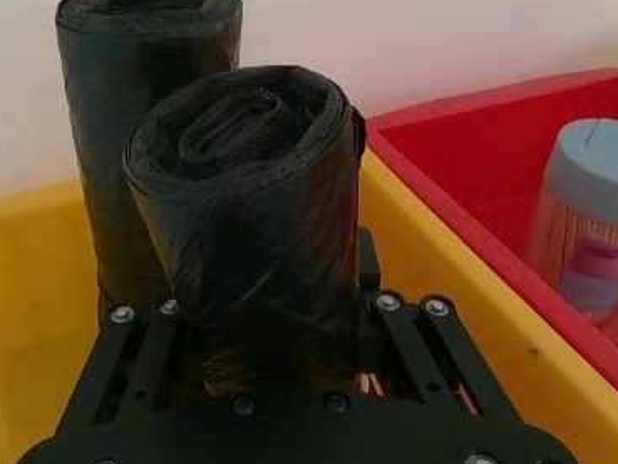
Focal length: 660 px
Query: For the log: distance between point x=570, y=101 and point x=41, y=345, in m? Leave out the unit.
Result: 0.291
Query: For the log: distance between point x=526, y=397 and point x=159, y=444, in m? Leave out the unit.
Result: 0.144
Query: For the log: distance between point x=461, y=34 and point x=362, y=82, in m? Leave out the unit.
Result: 0.064
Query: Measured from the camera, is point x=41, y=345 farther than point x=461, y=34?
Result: no
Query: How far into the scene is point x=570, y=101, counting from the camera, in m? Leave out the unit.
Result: 0.358
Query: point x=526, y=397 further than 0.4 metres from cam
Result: no
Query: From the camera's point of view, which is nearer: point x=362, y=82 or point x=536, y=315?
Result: point x=536, y=315
